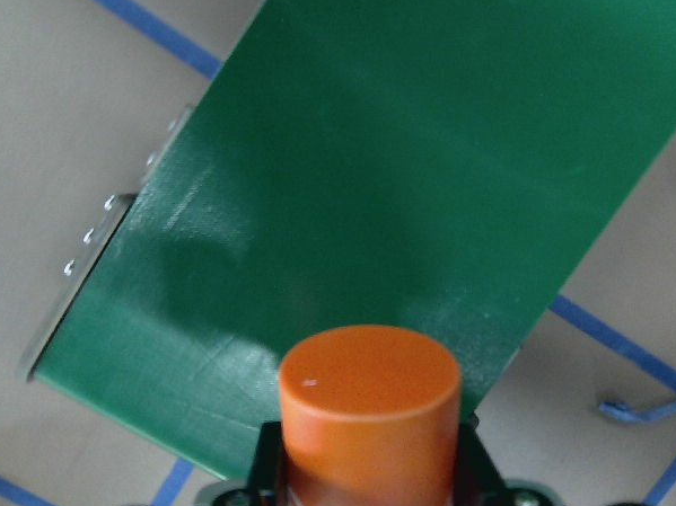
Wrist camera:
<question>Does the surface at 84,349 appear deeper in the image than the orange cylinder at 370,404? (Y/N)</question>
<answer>Y</answer>
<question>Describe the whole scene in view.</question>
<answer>An orange cylinder is held at the bottom of the view by dark gripper fingers, above a flat green panel. The panel has metal brackets with shiny screws along its left edge. It rests over a pale surface marked with blue lines.</answer>
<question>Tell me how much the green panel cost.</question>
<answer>Can't tell from the photo.</answer>
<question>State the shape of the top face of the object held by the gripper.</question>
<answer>The top face is round.</answer>
